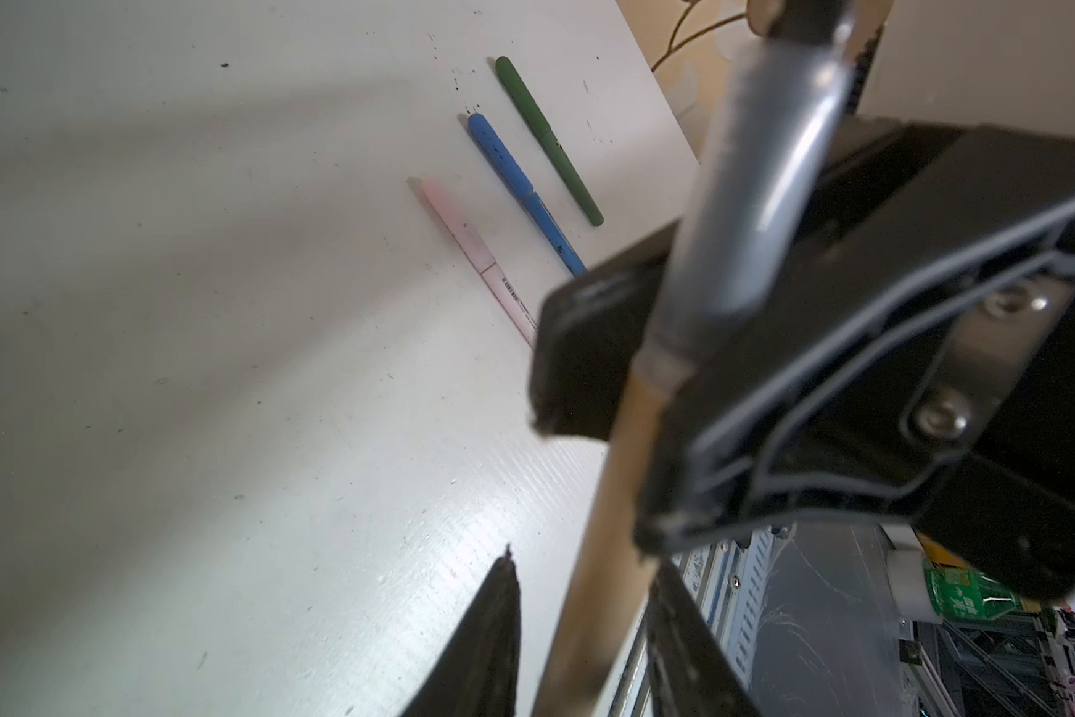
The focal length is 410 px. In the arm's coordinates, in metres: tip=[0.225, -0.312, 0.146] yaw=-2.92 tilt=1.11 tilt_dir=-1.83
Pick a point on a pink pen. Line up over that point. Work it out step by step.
Pink pen: at (436, 194)
Going straight down, the gripper lands at: (376, 575)
Offset right in the picture ≈ -0.009 m (as if seen from straight overhead; perspective puts the point's pixel right of the landing spot)
Offset up in the picture ≈ 0.193 m
Picture right, in the arm's axes = (cos(yaw), sin(yaw)) = (cos(-2.92), sin(-2.92)) = (-0.976, -0.220)
Picture up, in the arm's axes = (-sin(yaw), cos(yaw)) = (0.220, -0.976)
Move = offset right × picture right + offset up × picture up = -0.009 × (-0.976, -0.220) + 0.193 × (0.220, -0.976) = (0.051, -0.186) m
Goal = tip + move = (0.225, -0.312) + (0.051, -0.186) = (0.276, -0.498) m
Distance to move = √(0.051² + (-0.186)²) = 0.193 m
Lined up before the move (within 0.02 m)? 0.193 ≥ 0.02, so no
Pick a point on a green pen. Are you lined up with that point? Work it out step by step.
Green pen: at (506, 73)
Going straight down, the gripper lands at: (376, 575)
Offset right in the picture ≈ 0.020 m
Offset up in the picture ≈ 0.317 m
Picture right, in the arm's axes = (cos(yaw), sin(yaw)) = (cos(-2.92), sin(-2.92)) = (-0.976, -0.220)
Picture up, in the arm's axes = (-sin(yaw), cos(yaw)) = (0.220, -0.976)
Move = offset right × picture right + offset up × picture up = 0.020 × (-0.976, -0.220) + 0.317 × (0.220, -0.976) = (0.050, -0.314) m
Goal = tip + move = (0.225, -0.312) + (0.050, -0.314) = (0.275, -0.626) m
Distance to move = √(0.050² + (-0.314)²) = 0.318 m
Lined up (within 0.02 m)? 0.318 ≥ 0.02, so no
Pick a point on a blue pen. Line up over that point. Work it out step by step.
Blue pen: at (490, 142)
Going straight down, the gripper lands at: (376, 575)
Offset right in the picture ≈ 0.016 m
Offset up in the picture ≈ 0.247 m
Picture right, in the arm's axes = (cos(yaw), sin(yaw)) = (cos(-2.92), sin(-2.92)) = (-0.976, -0.220)
Picture up, in the arm's axes = (-sin(yaw), cos(yaw)) = (0.220, -0.976)
Move = offset right × picture right + offset up × picture up = 0.016 × (-0.976, -0.220) + 0.247 × (0.220, -0.976) = (0.039, -0.245) m
Goal = tip + move = (0.225, -0.312) + (0.039, -0.245) = (0.264, -0.557) m
Distance to move = √(0.039² + (-0.245)²) = 0.248 m
Lined up before the move (within 0.02 m)? 0.248 ≥ 0.02, so no
